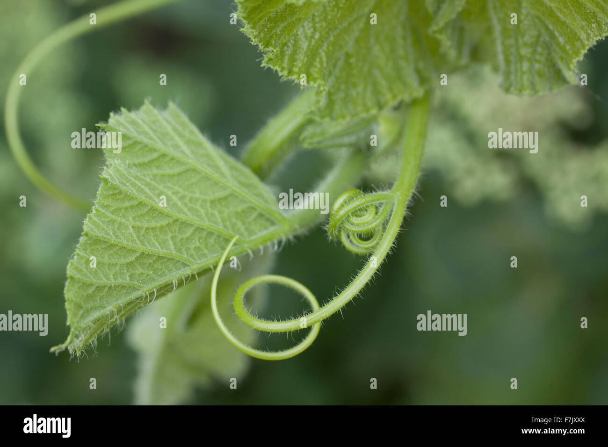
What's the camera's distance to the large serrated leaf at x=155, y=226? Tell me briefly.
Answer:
Maybe 206 mm.
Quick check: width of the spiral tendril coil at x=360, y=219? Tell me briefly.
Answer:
Approximately 14 mm.
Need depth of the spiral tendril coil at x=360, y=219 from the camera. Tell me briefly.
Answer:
205 mm or so.
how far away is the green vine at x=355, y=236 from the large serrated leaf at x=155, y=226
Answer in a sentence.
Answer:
I'd say 44 mm.
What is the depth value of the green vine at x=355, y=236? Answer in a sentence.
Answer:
I'd estimate 206 mm.
